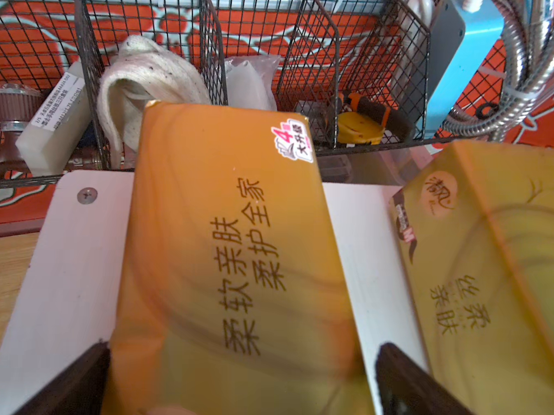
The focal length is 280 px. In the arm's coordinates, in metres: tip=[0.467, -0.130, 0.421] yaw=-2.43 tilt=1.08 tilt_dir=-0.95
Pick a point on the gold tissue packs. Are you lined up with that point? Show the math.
Gold tissue packs: pixel (225, 258)
Where the gripper would land if lowered vertically: (238, 355)
Error right in the picture ≈ -0.008 m
Error up in the picture ≈ 0.023 m
Picture right, in the arm's axes = (cos(yaw), sin(yaw)) = (cos(-2.43), sin(-2.43)) = (-0.757, -0.653)
Picture up, in the arm's axes = (-sin(yaw), cos(yaw)) = (0.653, -0.757)
Move = error right * picture right + error up * picture up = -0.008 * (-0.757, -0.653) + 0.023 * (0.653, -0.757) = (0.021, -0.012) m
Goal = tip + move = (0.467, -0.130) + (0.021, -0.012) = (0.488, -0.142) m
Length of the move = sqrt(0.021^2 + (-0.012)^2) = 0.024 m
Lined up (within 0.02 m)? 0.024 >= 0.02, so no
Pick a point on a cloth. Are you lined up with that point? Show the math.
Cloth: pixel (138, 75)
Where the gripper would land if lowered vertically: (238, 355)
Error right in the picture ≈ -0.067 m
Error up in the picture ≈ 0.160 m
Picture right, in the arm's axes = (cos(yaw), sin(yaw)) = (cos(-2.43), sin(-2.43)) = (-0.757, -0.653)
Picture up, in the arm's axes = (-sin(yaw), cos(yaw)) = (0.653, -0.757)
Move = error right * picture right + error up * picture up = -0.067 * (-0.757, -0.653) + 0.160 * (0.653, -0.757) = (0.155, -0.077) m
Goal = tip + move = (0.467, -0.130) + (0.155, -0.077) = (0.622, -0.207) m
Length of the move = sqrt(0.155^2 + (-0.077)^2) = 0.173 m
Lined up (within 0.02 m)? 0.173 >= 0.02, so no
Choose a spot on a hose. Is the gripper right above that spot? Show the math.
Hose: pixel (519, 59)
Where the gripper would land if lowered vertically: (238, 355)
Error right in the picture ≈ 0.251 m
Error up in the picture ≈ 0.221 m
Picture right, in the arm's axes = (cos(yaw), sin(yaw)) = (cos(-2.43), sin(-2.43)) = (-0.757, -0.653)
Picture up, in the arm's axes = (-sin(yaw), cos(yaw)) = (0.653, -0.757)
Move = error right * picture right + error up * picture up = 0.251 * (-0.757, -0.653) + 0.221 * (0.653, -0.757) = (-0.046, -0.331) m
Goal = tip + move = (0.467, -0.130) + (-0.046, -0.331) = (0.421, -0.461) m
Length of the move = sqrt((-0.046)^2 + (-0.331)^2) = 0.334 m
Lined up (within 0.02 m)? 0.334 >= 0.02, so no
